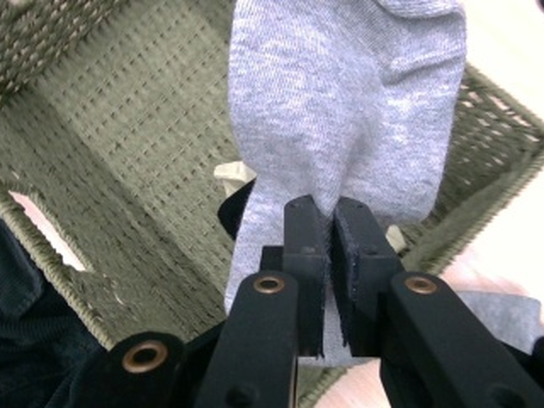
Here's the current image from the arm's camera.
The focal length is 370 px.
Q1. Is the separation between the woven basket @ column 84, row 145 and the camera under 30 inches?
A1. yes

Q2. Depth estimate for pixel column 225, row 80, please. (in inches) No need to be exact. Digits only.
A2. 14

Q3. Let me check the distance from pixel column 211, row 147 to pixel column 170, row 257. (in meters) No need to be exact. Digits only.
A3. 0.11

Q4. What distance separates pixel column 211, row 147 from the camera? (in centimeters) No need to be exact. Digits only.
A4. 34

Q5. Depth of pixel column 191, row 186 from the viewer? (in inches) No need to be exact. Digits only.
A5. 13

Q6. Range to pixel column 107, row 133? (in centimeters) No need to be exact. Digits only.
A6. 36

